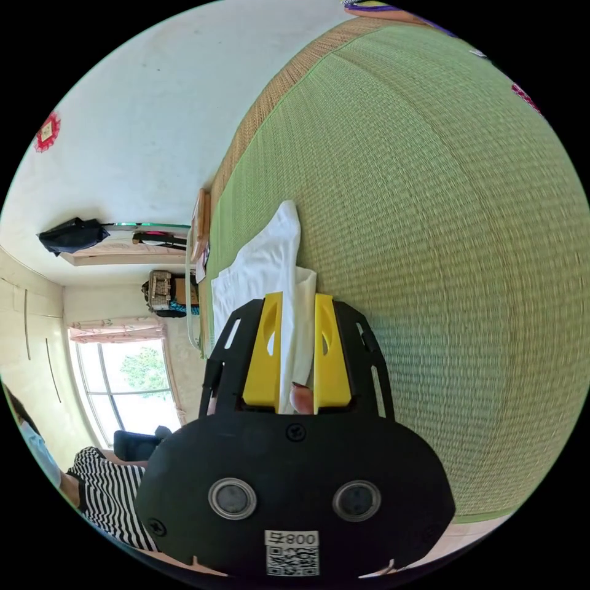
What distance is the spot at 424,364 from the camera at (millimetres)? Answer: 115mm
What depth would a depth sensor at the camera report for the spot at 440,372 (millimetres)? Answer: 102mm
Given the spot at 429,174 and the spot at 156,289, return the one closer to the camera. Answer: The spot at 429,174
What depth would a depth sensor at the camera report for the spot at 297,215 (millimetres)? Answer: 236mm
Tell me the distance from the camera to the spot at 288,281. In millimetres, please. Answer: 234mm
